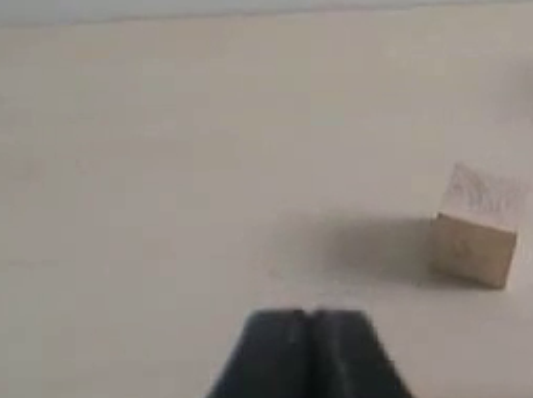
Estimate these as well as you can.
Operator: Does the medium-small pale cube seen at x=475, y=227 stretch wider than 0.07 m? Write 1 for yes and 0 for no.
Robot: 0
